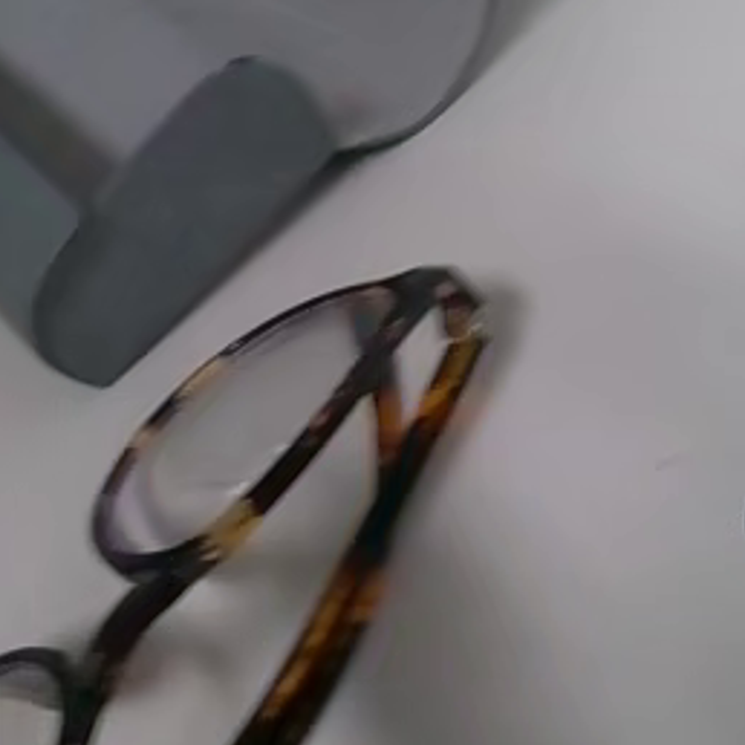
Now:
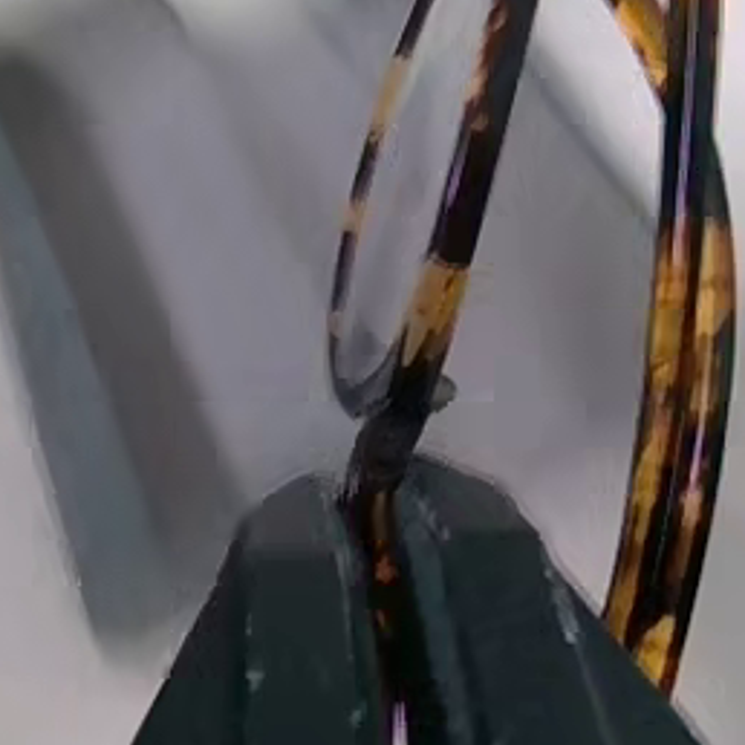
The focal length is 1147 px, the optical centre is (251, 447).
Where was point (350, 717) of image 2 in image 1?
on the gripper
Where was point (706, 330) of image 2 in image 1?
moved
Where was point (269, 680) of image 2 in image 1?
on the gripper
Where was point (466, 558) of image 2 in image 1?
on the gripper
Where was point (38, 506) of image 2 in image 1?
out of view
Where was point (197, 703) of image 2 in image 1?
on the gripper
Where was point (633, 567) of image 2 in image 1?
on the gripper
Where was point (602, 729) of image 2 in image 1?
on the gripper
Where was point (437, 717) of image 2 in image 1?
on the gripper
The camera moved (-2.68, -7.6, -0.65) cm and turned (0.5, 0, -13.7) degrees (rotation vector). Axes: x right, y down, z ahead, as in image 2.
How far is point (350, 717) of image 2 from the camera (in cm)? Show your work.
Match in image 1: it moves with the camera, so can't triangulate
Depth ~ 6.4 cm
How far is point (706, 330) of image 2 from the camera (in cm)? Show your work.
Match in image 1: it moved, so can't triangulate
Depth ~ 9.1 cm
